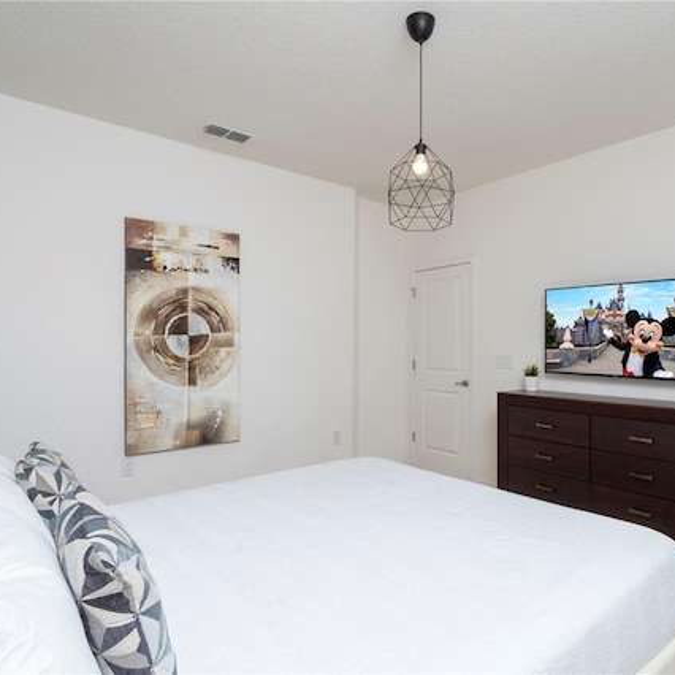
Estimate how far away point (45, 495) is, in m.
1.47
